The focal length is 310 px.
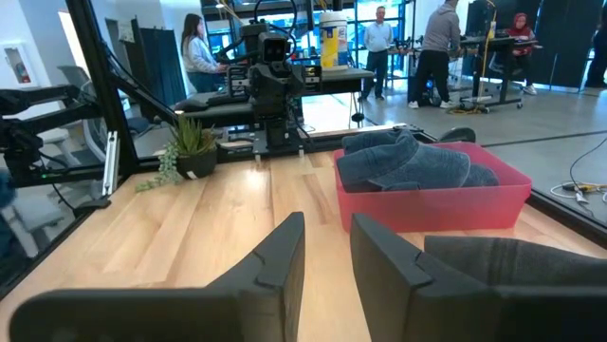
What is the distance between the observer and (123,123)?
0.701m

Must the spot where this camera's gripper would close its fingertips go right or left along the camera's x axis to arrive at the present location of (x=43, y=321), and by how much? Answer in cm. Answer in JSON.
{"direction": "left", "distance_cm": 4.0}

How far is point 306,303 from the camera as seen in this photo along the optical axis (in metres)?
0.329

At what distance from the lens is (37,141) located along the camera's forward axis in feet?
2.423

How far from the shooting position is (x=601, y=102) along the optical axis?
372.0cm

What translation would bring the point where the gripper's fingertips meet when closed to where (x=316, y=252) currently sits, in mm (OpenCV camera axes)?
(8, 87, 300)

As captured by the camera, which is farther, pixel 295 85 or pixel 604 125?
pixel 604 125

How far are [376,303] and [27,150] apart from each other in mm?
928

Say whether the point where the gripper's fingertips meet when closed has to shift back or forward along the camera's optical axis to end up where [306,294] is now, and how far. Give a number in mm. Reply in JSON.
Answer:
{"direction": "forward", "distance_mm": 231}

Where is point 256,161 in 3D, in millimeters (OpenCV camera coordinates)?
(-111, -25, 742)

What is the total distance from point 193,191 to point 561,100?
5020mm

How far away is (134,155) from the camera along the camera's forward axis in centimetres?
73.6

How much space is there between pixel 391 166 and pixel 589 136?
136.53 inches

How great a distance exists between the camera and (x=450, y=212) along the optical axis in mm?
417

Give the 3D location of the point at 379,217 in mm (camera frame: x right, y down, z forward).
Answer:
(107, 62, 427)

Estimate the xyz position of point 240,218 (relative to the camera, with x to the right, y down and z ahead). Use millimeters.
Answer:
(-102, 75, 507)

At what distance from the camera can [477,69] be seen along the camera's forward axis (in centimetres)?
380.7

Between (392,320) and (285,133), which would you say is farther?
(285,133)

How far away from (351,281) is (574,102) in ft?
16.192

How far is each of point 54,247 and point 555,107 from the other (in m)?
4.786

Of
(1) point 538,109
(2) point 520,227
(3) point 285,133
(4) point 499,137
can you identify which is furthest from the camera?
(1) point 538,109

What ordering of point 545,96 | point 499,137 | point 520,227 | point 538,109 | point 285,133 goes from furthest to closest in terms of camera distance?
point 545,96
point 538,109
point 499,137
point 285,133
point 520,227

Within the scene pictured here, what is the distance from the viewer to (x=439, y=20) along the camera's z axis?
134.26 inches

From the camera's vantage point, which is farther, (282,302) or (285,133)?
(285,133)

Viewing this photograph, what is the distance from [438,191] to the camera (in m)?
0.405

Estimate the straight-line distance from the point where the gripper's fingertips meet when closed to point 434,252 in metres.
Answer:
0.145

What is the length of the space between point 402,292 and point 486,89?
191.74 inches
